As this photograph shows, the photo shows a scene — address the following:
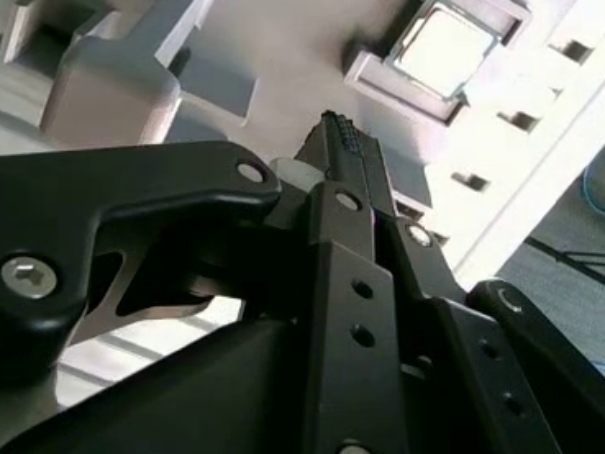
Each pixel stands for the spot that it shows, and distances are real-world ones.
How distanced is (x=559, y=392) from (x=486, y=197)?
0.815 feet

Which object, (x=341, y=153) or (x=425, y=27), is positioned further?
(x=425, y=27)

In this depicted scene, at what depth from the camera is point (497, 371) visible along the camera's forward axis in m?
0.092

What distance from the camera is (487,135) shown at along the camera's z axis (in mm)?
323

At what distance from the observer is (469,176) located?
1.112 ft

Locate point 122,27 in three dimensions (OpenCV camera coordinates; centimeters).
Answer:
(-8.2, -9.1, 29.0)

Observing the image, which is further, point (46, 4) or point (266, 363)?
point (46, 4)

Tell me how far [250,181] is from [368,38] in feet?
0.644

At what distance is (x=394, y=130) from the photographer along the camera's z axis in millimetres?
315

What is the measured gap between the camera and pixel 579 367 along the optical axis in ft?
0.358

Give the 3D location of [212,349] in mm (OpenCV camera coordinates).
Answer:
(-11, 15, 82)

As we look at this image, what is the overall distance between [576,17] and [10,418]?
0.289 metres

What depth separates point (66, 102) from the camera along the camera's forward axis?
0.526 ft

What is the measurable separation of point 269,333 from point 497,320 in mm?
47

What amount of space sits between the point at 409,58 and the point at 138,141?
6.04 inches

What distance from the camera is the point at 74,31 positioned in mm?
256

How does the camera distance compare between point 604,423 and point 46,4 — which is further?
point 46,4

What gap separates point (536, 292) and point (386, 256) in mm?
1460

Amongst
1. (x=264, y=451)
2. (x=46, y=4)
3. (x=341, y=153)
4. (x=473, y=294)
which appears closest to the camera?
(x=264, y=451)

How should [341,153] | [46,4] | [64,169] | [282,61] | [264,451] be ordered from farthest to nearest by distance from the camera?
[282,61], [46,4], [341,153], [64,169], [264,451]

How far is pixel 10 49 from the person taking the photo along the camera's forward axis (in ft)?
0.847

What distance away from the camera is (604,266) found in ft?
4.482

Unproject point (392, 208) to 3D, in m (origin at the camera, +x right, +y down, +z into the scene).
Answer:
(0.019, -0.004, 0.137)
